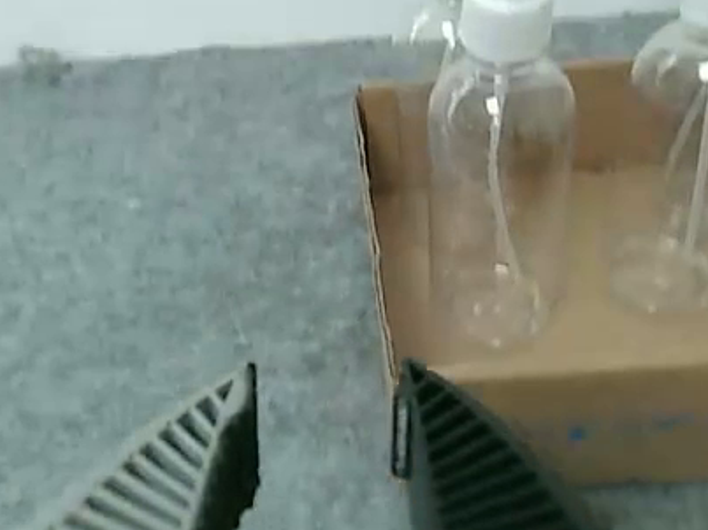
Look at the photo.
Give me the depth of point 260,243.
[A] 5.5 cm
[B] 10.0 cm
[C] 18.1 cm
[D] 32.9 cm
[D] 32.9 cm
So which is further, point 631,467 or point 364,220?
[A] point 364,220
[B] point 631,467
[A] point 364,220
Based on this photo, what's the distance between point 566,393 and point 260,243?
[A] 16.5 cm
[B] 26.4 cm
[A] 16.5 cm
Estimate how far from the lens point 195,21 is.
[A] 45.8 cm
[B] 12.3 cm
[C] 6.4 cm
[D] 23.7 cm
[A] 45.8 cm
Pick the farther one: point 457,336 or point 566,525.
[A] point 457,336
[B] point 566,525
[A] point 457,336
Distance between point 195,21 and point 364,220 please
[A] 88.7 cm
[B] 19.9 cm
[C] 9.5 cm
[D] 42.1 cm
[B] 19.9 cm
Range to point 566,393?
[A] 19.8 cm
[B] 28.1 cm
[A] 19.8 cm
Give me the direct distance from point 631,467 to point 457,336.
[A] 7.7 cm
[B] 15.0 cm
[A] 7.7 cm
